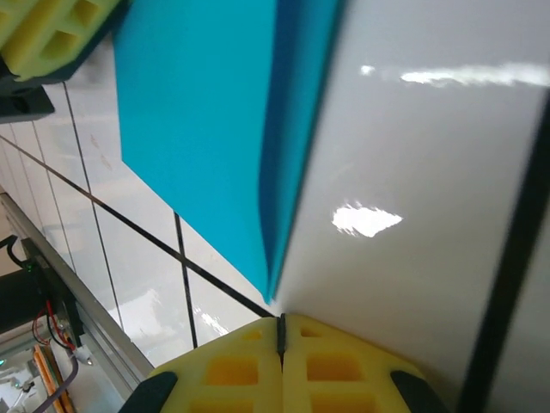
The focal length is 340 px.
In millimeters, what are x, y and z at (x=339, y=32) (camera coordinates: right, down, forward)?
(11, -31, 59)

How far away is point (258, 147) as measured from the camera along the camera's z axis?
0.268ft

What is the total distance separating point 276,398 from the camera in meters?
0.056

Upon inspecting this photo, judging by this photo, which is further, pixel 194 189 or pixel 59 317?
pixel 59 317

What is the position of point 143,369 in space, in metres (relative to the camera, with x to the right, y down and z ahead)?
(-0.083, 0.101, 0.214)

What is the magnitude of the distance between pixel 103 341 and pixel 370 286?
0.295 metres

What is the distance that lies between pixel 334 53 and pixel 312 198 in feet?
0.097

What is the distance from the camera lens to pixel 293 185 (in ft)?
0.254

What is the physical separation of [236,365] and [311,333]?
0.019 metres

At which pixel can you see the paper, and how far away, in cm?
[206,120], 9.2 cm

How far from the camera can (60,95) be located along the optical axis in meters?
0.182

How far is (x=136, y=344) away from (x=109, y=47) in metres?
0.180

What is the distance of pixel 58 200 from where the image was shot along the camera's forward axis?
26.1cm

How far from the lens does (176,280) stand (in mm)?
142

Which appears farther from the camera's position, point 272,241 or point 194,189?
point 194,189

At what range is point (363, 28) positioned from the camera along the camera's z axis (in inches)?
2.21

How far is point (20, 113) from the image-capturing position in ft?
0.370

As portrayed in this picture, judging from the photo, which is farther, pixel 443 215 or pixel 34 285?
pixel 34 285
